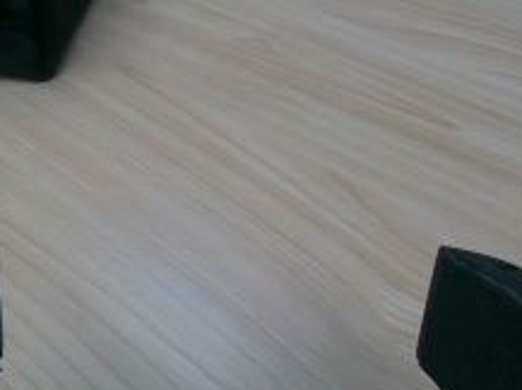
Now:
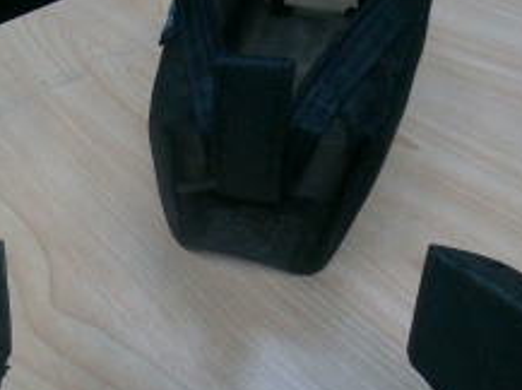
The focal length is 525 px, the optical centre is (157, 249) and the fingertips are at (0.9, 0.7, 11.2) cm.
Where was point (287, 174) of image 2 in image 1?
out of view
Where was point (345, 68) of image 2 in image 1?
out of view
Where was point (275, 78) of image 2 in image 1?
out of view
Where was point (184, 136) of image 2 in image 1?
out of view
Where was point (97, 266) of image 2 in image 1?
out of view
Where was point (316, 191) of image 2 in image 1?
[21, 5]
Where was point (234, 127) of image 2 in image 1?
out of view
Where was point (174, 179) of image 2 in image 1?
out of view
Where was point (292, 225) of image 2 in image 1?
[20, 41]
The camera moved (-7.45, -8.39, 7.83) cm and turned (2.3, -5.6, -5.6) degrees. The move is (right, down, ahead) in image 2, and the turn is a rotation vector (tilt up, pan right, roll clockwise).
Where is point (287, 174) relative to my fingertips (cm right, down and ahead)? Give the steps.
In image 1: out of view, so can't triangulate
Depth ≈ 14.8 cm
Right of the camera = (x - centre x) × depth / focal length = (287 - 157) × 14.8 / 525 = 3.7 cm
Down from the camera = (y - centre y) × depth / focal length = (174 - 249) × 14.8 / 525 = -2.1 cm
Offset = (right, down, depth) - fingertips = (3.7, -2.1, 14.8) - (0.9, 0.7, 11.2) = (2.8, -2.8, 3.6) cm
Between the fingers? no
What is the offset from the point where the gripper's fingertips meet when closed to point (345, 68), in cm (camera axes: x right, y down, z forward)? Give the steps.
In image 1: out of view, so can't triangulate
Depth ≈ 14.6 cm
Right of the camera = (x - centre x) × depth / focal length = (345 - 157) × 14.6 / 525 = 5.2 cm
Down from the camera = (y - centre y) × depth / focal length = (68 - 249) × 14.6 / 525 = -5.0 cm
Offset = (right, down, depth) - fingertips = (5.2, -5.0, 14.6) - (0.9, 0.7, 11.2) = (4.3, -5.7, 3.4) cm
Between the fingers? no
